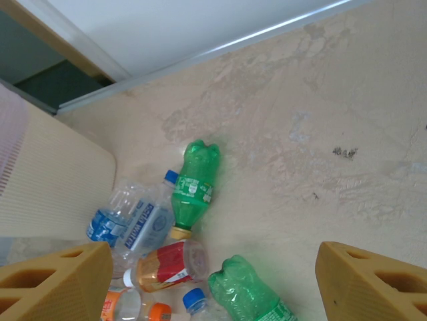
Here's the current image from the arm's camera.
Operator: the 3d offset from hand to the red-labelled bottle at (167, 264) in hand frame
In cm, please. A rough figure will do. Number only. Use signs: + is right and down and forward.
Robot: -7, 22, 19
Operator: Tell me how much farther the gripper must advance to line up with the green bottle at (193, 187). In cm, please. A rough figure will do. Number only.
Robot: 27
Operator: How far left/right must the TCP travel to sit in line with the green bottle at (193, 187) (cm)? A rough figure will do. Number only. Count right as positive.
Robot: -3
